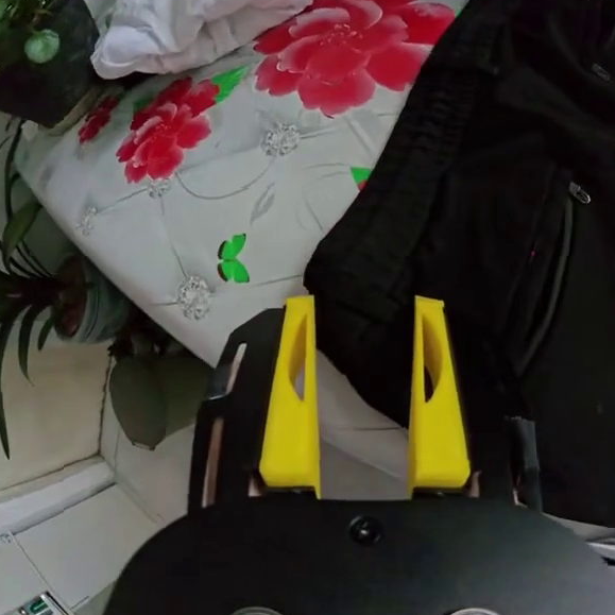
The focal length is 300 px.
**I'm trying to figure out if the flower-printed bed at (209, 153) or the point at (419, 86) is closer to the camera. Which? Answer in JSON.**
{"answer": "point at (419, 86)"}

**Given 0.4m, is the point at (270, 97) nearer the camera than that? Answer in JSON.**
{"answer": true}

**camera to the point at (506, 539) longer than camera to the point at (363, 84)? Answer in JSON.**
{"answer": false}

